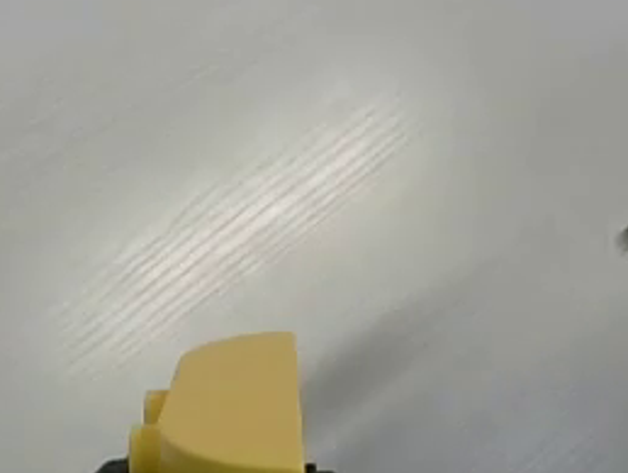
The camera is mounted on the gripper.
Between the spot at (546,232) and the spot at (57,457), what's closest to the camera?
The spot at (57,457).

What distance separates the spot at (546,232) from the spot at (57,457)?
Roughly 25.6 centimetres.

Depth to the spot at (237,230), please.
Roughly 42.8 centimetres.

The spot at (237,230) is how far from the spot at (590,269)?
Roughly 17.9 centimetres.

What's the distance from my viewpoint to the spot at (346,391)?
Roughly 42.6 centimetres.

